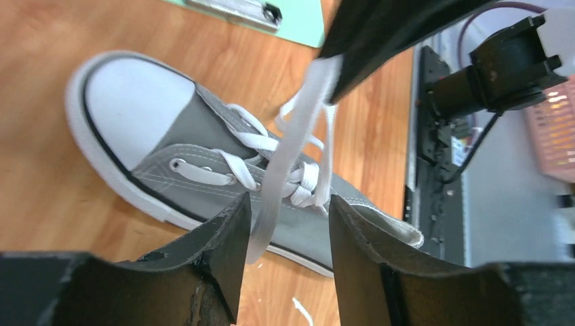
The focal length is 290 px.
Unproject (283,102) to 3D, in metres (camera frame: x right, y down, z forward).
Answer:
(-0.009, -0.060, 0.281)

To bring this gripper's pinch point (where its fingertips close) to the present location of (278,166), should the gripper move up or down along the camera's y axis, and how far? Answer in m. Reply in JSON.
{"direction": "up", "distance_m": 0.017}

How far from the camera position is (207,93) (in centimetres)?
18.8

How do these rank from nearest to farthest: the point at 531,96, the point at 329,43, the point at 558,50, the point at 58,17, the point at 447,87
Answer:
the point at 329,43
the point at 58,17
the point at 558,50
the point at 531,96
the point at 447,87

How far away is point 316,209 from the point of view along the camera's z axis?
20.6 centimetres

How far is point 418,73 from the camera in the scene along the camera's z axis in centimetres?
44.0

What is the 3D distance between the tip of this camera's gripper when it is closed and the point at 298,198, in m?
0.036

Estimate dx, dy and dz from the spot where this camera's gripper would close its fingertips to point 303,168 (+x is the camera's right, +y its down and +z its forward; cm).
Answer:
(0.8, -1.6, 3.5)

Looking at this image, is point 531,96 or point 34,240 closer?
point 34,240

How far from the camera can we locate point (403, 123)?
384 millimetres

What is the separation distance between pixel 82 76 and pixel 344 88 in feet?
0.479

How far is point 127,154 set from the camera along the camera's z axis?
162 millimetres

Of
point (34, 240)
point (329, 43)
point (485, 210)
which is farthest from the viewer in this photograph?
point (485, 210)

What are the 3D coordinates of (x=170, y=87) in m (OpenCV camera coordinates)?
(-0.074, -0.048, 0.177)

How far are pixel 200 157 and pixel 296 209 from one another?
0.248 ft

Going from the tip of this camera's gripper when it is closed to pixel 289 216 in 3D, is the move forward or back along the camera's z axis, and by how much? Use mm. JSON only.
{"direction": "forward", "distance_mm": 59}

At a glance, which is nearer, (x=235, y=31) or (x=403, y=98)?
(x=235, y=31)

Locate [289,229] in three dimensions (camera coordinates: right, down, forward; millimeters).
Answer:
(-3, 46, 210)

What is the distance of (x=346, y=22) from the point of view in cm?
8.1

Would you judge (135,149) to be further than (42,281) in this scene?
Yes

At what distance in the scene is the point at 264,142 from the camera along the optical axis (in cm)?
18.2

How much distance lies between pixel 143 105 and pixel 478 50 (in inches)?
14.69

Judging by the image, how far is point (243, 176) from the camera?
0.182 metres

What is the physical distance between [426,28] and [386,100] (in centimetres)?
29.2

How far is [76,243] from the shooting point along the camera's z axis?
0.554 ft

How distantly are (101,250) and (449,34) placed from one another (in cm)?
61.5

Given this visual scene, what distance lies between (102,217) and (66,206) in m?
0.020
